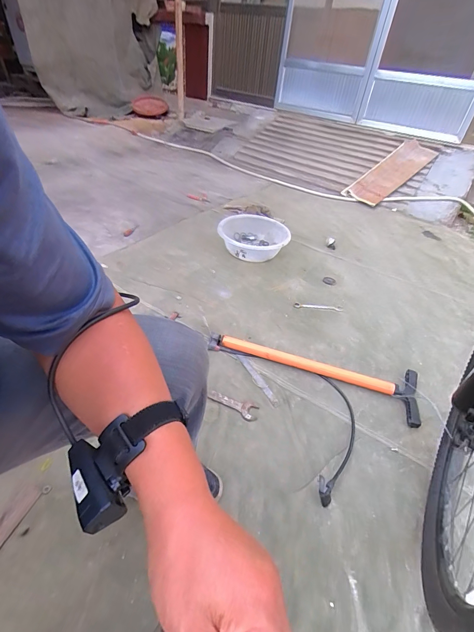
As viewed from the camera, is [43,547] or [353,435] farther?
[353,435]

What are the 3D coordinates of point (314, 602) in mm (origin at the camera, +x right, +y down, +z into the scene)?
(139, 516, 569)

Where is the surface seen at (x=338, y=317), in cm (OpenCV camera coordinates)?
(38.4, 0.7, 119.7)

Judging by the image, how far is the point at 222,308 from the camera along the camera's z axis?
120.3cm

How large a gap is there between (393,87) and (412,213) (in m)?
0.755

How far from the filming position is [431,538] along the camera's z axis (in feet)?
1.986

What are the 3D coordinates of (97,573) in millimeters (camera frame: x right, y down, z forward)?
(-258, 476, 585)

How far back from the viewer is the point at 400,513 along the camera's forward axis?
27.37 inches

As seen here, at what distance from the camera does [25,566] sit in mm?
583

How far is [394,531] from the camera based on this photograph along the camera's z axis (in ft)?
2.194

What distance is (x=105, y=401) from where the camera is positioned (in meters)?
0.267

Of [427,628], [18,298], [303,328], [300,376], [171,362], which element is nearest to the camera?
[18,298]

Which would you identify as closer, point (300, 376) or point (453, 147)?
point (300, 376)

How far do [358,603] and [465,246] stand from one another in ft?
5.532

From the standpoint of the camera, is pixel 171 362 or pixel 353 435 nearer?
pixel 171 362

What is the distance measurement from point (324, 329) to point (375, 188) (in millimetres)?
1249

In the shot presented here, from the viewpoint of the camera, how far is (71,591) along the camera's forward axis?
1.858 ft

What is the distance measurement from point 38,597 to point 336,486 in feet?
2.011

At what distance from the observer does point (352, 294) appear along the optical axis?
1.311 meters

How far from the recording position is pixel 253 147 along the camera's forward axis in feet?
8.569

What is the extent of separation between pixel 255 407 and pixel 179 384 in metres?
0.537

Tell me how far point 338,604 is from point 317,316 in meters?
0.810

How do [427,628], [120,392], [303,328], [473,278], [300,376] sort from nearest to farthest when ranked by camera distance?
1. [120,392]
2. [427,628]
3. [300,376]
4. [303,328]
5. [473,278]
